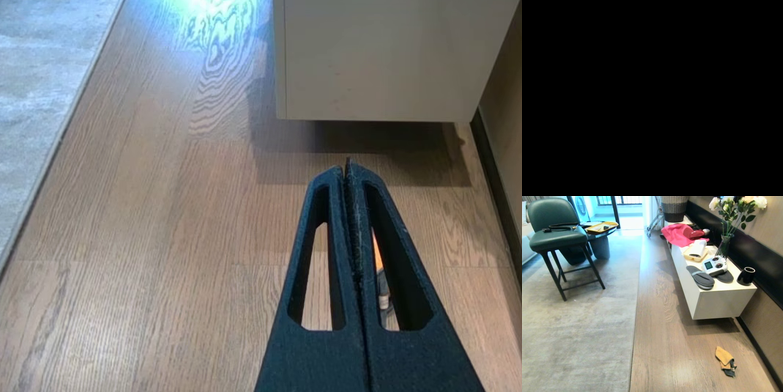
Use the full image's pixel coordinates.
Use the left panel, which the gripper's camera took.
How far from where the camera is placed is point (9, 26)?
133.6 cm

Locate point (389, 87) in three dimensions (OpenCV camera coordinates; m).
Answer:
(0.232, -0.198, 0.838)

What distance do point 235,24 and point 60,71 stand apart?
1.521ft

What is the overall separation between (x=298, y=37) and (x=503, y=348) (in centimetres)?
60.6

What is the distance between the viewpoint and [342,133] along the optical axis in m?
1.037

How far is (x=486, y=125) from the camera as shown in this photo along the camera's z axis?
0.931 metres

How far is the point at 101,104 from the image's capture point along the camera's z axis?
1129mm

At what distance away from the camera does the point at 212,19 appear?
4.355 feet

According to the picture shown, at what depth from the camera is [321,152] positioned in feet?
3.295

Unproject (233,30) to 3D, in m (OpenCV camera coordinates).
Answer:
(-0.073, -0.448, 1.290)

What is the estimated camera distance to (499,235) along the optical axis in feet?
2.813

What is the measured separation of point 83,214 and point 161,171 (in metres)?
0.172

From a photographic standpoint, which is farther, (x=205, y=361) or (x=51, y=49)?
(x=51, y=49)

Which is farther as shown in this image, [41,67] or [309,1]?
[41,67]

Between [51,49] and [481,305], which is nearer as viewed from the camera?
[481,305]

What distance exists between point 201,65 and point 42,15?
1.667 feet

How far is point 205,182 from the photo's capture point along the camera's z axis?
971 millimetres
